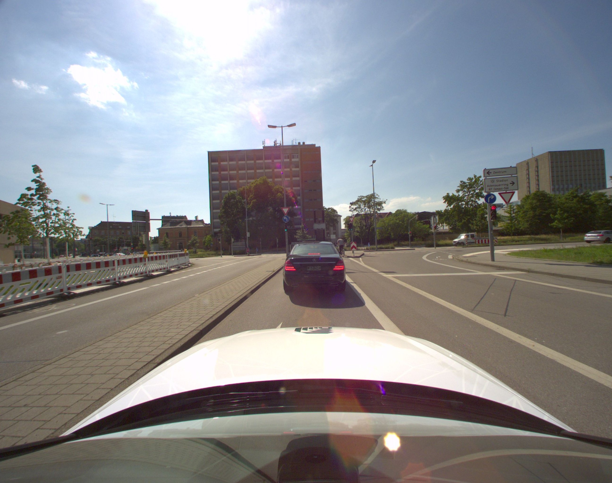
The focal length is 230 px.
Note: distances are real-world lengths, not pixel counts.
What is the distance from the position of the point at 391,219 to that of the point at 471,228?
55.5 ft

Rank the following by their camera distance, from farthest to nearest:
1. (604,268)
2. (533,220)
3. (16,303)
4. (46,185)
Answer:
(533,220) → (46,185) → (604,268) → (16,303)

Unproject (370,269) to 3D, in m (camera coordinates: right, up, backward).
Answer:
(3.17, -1.51, -12.07)

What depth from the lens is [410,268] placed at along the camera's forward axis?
11840 millimetres

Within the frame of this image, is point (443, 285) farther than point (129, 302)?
Yes

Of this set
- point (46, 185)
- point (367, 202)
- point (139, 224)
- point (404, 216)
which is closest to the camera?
point (46, 185)

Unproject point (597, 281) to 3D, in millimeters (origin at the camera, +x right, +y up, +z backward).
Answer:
(9259, -1320, -7378)

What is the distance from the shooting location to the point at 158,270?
1307 centimetres

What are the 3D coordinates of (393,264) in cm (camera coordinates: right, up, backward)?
(500, -147, -1381)

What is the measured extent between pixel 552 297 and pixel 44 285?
1978cm

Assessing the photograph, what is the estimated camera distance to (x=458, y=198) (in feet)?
171

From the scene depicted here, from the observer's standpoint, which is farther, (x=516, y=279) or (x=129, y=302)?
(x=516, y=279)

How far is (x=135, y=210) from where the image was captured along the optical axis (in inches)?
1017

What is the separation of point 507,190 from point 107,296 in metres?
18.9

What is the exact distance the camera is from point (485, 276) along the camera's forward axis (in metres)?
8.93

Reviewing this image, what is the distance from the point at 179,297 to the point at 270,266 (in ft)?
21.3

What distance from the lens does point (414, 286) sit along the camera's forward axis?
729cm

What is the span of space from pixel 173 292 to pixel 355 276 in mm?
6708

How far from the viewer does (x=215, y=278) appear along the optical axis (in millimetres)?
10399

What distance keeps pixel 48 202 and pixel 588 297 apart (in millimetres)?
21301

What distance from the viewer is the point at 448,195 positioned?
5233cm

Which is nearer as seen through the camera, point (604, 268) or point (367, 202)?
point (604, 268)

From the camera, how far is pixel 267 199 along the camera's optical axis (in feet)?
195
